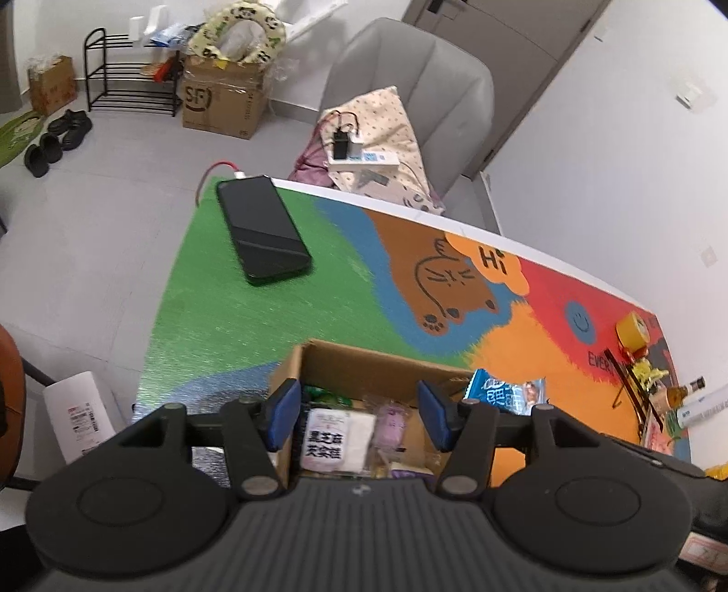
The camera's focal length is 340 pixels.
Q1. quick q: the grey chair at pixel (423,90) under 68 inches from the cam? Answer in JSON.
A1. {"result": true}

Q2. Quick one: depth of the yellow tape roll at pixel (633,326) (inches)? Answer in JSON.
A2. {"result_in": 21.6}

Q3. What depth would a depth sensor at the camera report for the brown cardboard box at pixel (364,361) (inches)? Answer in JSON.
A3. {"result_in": 9.5}

